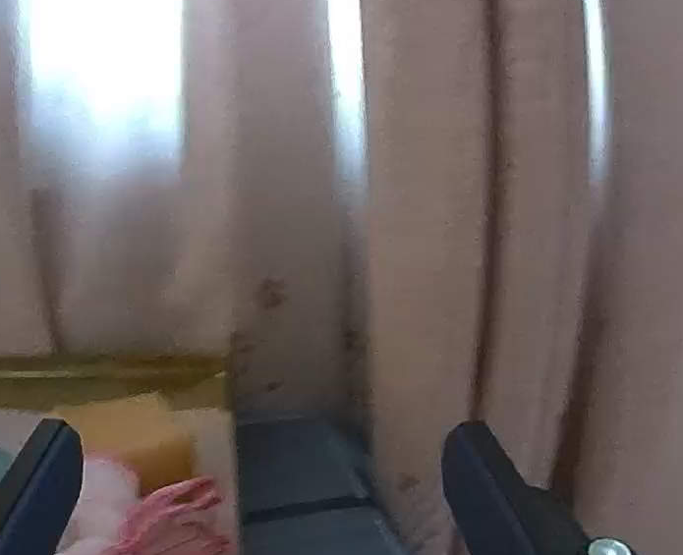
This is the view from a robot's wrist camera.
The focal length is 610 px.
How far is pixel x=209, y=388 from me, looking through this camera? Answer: It's roughly 36.8 centimeters from the lens.
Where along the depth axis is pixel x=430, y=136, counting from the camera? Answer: Looks like 25.1 centimeters.
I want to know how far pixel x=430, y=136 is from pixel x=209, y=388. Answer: Roughly 21.2 centimeters in a straight line.
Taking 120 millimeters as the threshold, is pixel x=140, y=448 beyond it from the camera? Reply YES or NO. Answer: YES
